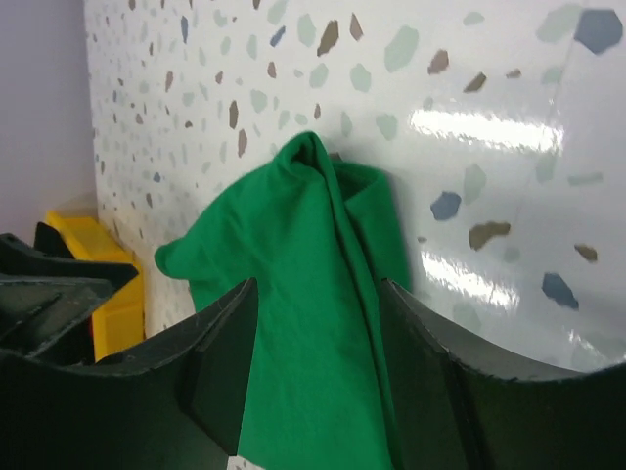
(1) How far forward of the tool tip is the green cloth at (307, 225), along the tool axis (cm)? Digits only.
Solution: 5.1
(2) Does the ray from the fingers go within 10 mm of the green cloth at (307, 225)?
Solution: no
